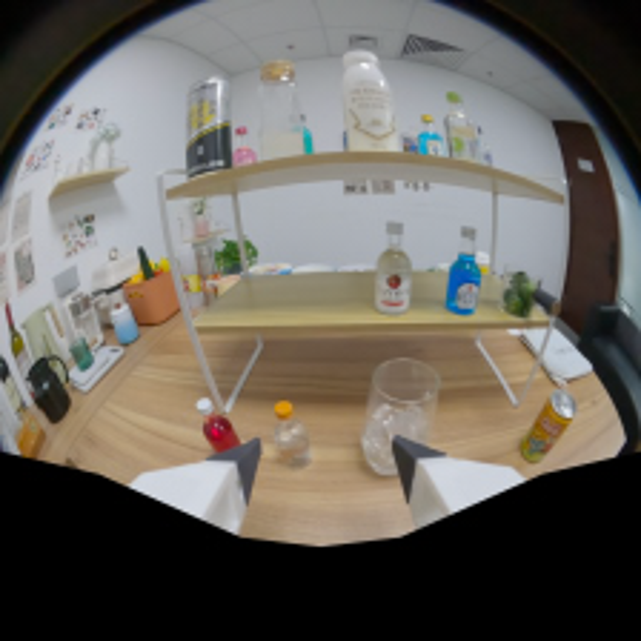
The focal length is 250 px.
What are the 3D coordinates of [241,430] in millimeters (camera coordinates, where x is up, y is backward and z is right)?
(-157, -325, -114)

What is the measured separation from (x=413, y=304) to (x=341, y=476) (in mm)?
224

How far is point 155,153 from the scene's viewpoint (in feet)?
2.799

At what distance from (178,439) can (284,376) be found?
216mm

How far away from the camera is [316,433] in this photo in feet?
1.041

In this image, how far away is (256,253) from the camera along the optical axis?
4.842 feet

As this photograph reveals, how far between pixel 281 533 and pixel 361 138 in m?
0.399

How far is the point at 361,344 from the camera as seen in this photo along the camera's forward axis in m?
0.508

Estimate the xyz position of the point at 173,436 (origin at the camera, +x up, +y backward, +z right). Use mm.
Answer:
(-175, -305, -226)

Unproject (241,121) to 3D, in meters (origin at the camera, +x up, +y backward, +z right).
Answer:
(1.733, -1.533, -0.679)

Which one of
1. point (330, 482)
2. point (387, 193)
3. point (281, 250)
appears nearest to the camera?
point (330, 482)

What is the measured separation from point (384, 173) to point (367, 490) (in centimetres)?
37.4

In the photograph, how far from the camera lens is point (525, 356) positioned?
39.9 cm

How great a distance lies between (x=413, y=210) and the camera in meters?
1.781

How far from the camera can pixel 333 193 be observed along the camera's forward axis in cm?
179.4

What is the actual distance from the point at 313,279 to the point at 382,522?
362mm

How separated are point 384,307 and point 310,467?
210mm

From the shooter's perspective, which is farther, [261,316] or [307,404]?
[307,404]

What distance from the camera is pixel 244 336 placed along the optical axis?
1.891 ft

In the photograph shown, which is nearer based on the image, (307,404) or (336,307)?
(336,307)

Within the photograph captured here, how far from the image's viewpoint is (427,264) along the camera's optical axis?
197.6cm

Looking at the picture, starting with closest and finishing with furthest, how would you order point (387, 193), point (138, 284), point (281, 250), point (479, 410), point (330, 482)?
point (330, 482) < point (479, 410) < point (138, 284) < point (387, 193) < point (281, 250)

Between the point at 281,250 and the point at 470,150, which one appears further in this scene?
the point at 281,250
